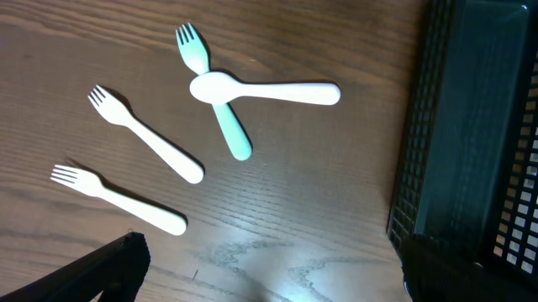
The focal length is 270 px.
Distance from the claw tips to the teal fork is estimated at 252 millimeters.
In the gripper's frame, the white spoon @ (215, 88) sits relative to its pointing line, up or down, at 5 millimeters up.
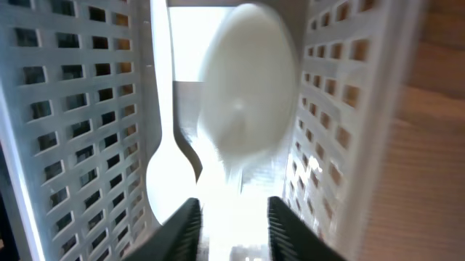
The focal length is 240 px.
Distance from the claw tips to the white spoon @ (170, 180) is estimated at 84 millimeters.
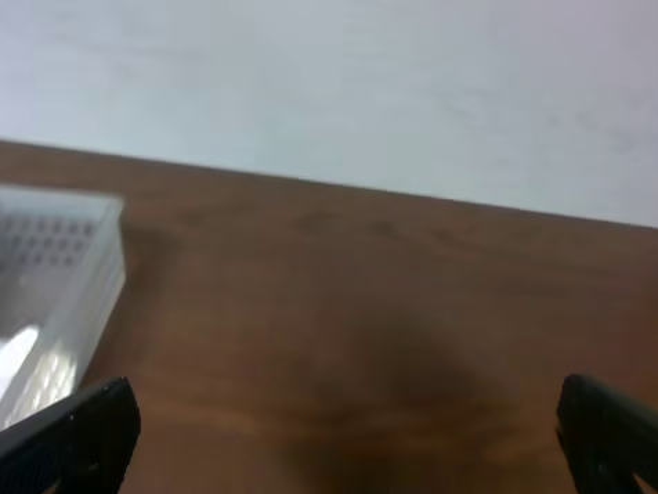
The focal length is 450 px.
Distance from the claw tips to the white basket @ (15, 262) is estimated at 437 millimeters.
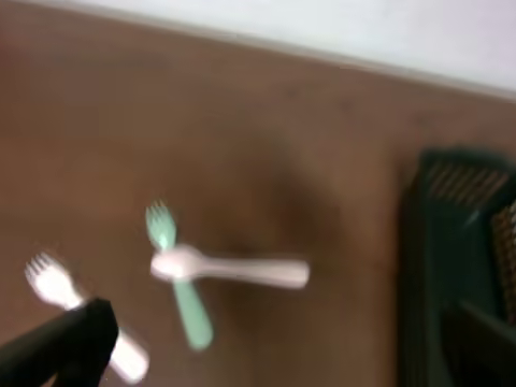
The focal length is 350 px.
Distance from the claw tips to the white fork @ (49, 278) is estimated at 325 millimeters.
